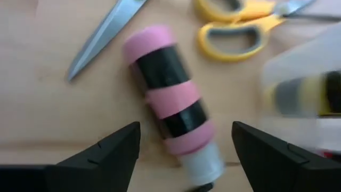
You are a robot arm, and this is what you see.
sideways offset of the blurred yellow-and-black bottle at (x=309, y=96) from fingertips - Right by 91 mm.
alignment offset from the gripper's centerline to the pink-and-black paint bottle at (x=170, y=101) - Left by 11 mm; up by 18 mm.
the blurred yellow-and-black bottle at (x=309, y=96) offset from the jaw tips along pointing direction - 22 mm.
